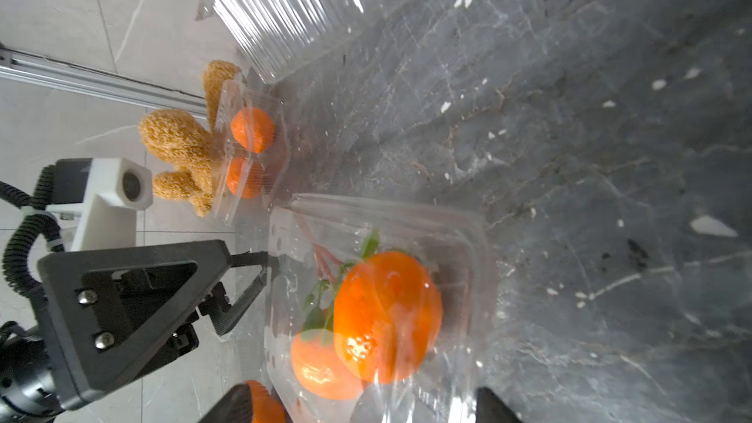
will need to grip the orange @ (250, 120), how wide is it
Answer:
5.7 centimetres
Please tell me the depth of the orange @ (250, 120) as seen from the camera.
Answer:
37.7 centimetres
